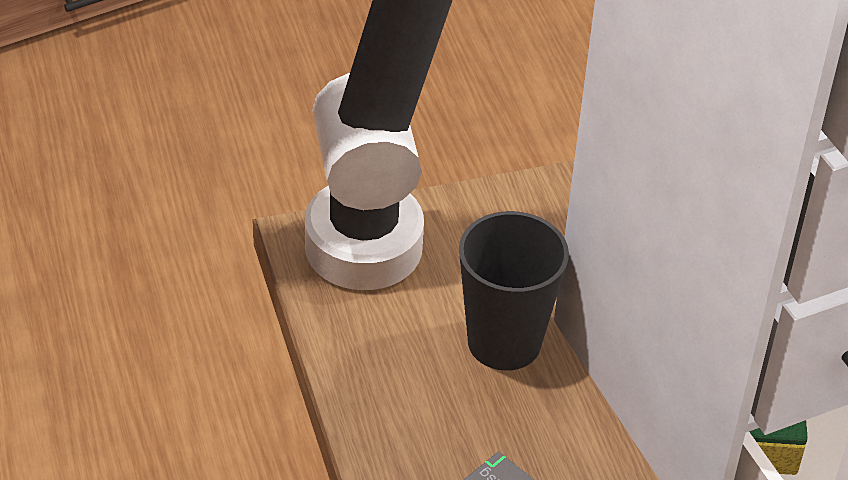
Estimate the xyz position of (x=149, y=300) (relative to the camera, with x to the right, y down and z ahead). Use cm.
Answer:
(-33.2, 7.3, 245.0)

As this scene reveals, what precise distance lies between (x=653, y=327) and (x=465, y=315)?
153 millimetres

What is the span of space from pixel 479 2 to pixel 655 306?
1.695m

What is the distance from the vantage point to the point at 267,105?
2.695 metres

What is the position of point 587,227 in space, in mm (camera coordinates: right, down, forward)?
(102, -8, 1266)

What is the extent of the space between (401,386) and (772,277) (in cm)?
33.5

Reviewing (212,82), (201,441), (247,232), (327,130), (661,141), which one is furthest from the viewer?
(212,82)

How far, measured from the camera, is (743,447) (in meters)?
1.183

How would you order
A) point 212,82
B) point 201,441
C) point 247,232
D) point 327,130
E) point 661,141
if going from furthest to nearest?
point 212,82 → point 247,232 → point 201,441 → point 327,130 → point 661,141

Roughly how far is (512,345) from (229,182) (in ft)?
4.357

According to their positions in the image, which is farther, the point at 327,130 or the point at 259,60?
the point at 259,60

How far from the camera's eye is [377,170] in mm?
1299

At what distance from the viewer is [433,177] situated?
261.4 centimetres

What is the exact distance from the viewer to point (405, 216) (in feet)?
4.518

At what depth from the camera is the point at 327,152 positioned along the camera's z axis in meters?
1.300

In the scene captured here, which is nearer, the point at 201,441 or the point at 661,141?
the point at 661,141

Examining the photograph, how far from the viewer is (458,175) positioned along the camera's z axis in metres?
2.618

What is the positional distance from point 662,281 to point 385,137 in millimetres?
211

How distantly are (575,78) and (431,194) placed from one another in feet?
4.402

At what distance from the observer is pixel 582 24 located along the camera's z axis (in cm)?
283.3

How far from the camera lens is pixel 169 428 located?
2.318 metres

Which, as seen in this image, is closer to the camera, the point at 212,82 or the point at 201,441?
the point at 201,441

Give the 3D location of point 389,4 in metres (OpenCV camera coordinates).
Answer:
(-0.021, -0.142, 1.226)
